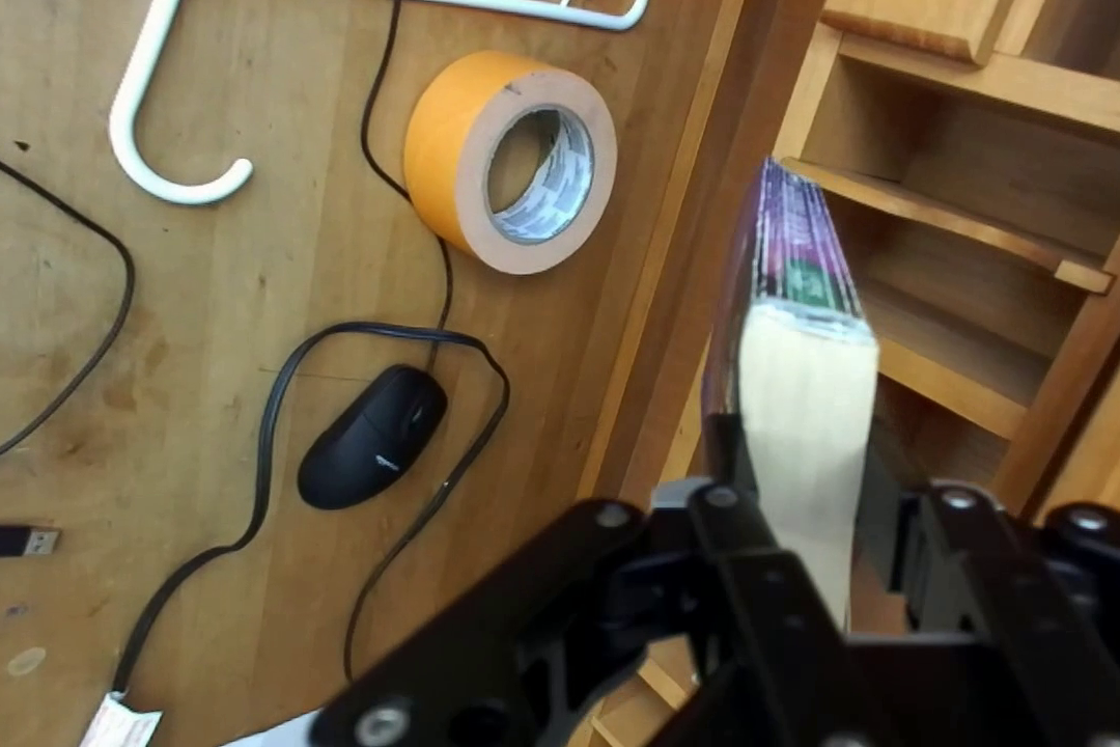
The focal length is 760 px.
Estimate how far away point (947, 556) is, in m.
0.113
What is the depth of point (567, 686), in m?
0.111
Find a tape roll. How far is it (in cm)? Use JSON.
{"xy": [497, 86], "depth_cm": 39.0}
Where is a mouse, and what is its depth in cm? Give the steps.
Location: (367, 447)
Opposite edges: (312, 505), (433, 380)
Size in the image = √((433 − 312)² + (505 − 380)²) = 174 px
Physical size ≈ 10.6 cm
Depth = focal length × physical size / size in the image = 760 × 10.6 / 174 = 46.3 cm
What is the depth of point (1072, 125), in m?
0.342
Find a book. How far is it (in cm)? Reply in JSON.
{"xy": [791, 356], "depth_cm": 16.2}
